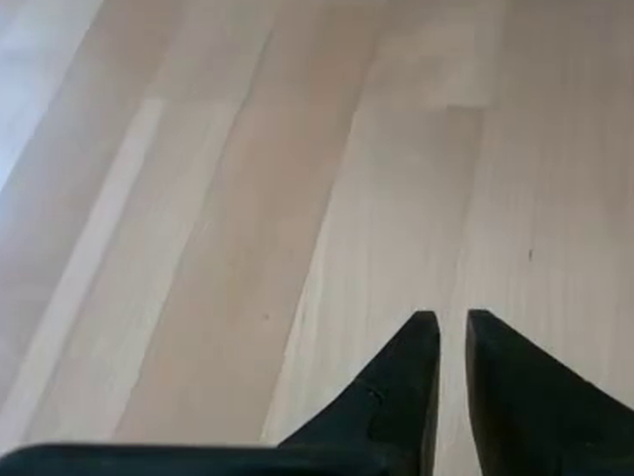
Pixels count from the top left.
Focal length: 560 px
Query: Could you estimate how far the spot at x=505, y=158 is from the camera (millimeters)?
Result: 174 mm
Query: Guess how far the spot at x=100, y=439 is from the lens. I need it in millimeters.
Result: 181 mm
Query: Compute the depth of the spot at x=30, y=404 in camera coordinates. I need it in millimeters.
Result: 195 mm
Query: Determine whether the spot at x=344, y=11 or the spot at x=244, y=277 is closer to the camera.
Result: the spot at x=244, y=277
Query: What's the distance to the spot at x=19, y=107 from the camera position (millimeters)?
Result: 262 mm
